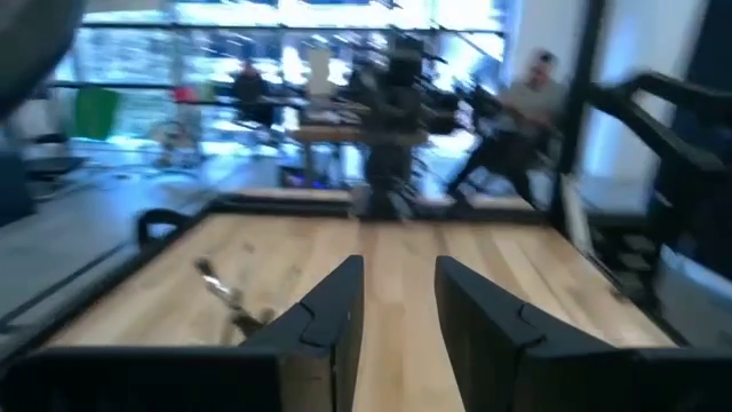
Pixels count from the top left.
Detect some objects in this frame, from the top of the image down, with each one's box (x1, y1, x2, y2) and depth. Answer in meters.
1. black office chair: [232, 76, 278, 149], 3.907 m
2. green cloth: [73, 87, 121, 141], 4.106 m
3. wooden desk: [48, 215, 671, 412], 0.402 m

